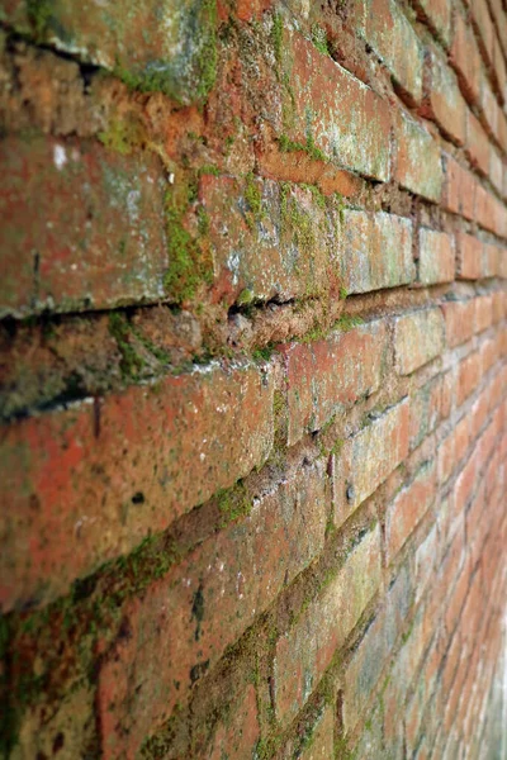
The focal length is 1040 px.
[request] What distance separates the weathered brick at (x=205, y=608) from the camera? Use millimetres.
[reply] 523mm
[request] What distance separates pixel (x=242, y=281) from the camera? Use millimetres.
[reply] 560mm
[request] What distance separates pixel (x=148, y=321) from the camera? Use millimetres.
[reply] 488mm
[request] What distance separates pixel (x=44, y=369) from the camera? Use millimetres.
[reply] 422mm
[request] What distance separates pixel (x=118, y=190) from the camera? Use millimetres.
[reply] 451mm
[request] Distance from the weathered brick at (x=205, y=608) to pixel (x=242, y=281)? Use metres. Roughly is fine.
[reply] 0.17m
